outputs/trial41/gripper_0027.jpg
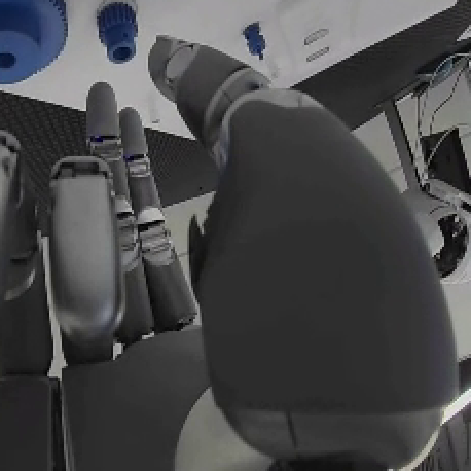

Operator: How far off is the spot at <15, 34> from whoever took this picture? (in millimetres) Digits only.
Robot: 77
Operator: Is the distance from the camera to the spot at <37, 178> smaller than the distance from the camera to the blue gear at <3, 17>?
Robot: no
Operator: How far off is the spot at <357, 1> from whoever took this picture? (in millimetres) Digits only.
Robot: 184
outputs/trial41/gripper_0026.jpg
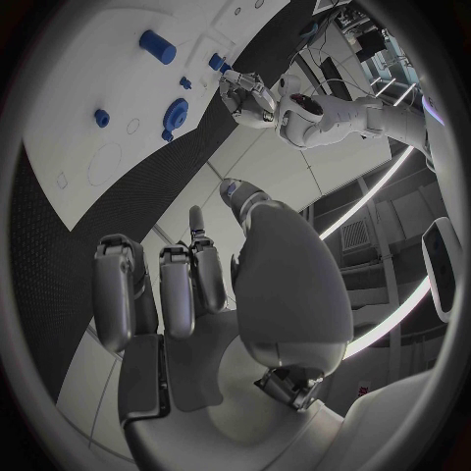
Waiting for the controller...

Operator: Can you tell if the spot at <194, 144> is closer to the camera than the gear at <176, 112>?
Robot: no
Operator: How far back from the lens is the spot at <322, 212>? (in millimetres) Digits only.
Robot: 3073
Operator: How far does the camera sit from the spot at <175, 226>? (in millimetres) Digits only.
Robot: 1154
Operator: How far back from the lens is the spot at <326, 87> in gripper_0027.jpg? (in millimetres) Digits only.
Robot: 402
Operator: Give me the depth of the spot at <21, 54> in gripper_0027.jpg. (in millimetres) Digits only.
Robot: 88
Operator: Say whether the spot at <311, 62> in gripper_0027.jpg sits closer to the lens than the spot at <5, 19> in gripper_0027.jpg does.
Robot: no
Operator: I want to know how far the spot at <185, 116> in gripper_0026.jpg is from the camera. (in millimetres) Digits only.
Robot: 232
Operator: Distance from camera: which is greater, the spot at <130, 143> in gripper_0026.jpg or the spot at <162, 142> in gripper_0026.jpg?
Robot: spot at <162, 142> in gripper_0026.jpg
